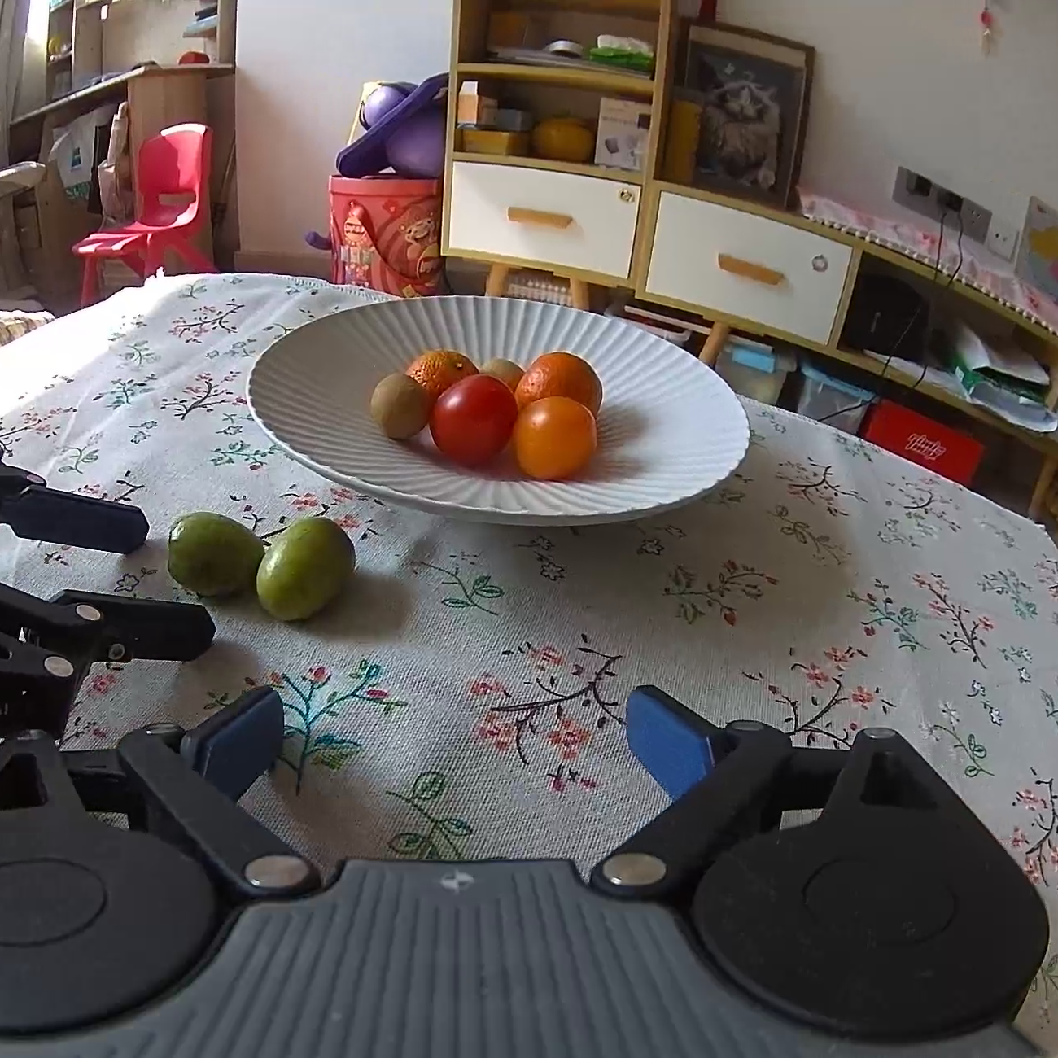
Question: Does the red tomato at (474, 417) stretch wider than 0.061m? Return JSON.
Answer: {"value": false}

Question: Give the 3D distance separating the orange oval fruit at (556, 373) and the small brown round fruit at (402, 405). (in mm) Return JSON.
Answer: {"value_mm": 65}

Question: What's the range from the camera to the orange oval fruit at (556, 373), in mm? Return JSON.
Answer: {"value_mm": 242}

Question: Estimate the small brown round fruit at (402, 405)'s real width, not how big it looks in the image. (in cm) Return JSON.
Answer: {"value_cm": 2.3}

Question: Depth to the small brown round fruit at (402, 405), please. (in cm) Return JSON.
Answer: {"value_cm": 23.8}

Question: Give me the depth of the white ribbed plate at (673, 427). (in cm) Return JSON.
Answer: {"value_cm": 24.2}

